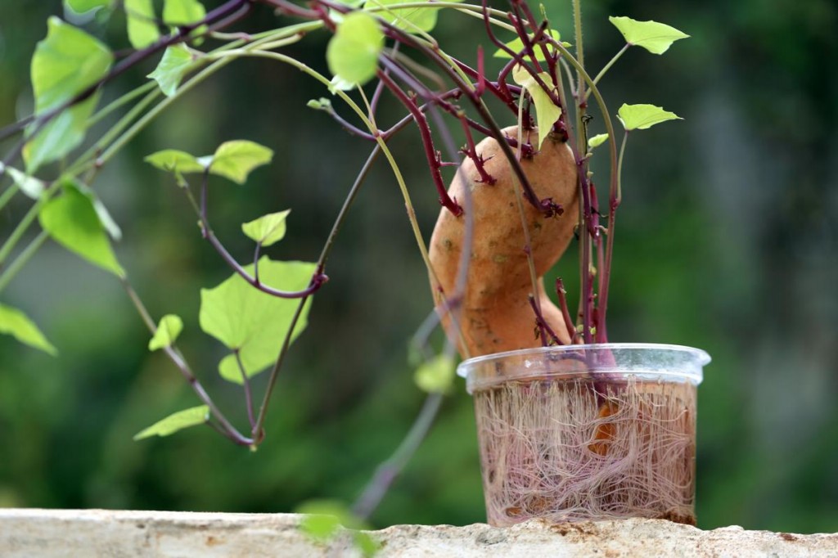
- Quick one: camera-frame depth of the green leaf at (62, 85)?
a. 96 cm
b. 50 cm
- b.
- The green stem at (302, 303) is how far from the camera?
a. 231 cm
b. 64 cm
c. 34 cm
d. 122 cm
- b.
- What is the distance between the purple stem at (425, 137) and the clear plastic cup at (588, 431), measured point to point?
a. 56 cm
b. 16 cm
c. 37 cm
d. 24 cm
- b.
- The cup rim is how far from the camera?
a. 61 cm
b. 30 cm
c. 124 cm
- a.
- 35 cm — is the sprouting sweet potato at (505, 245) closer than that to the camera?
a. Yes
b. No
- b.
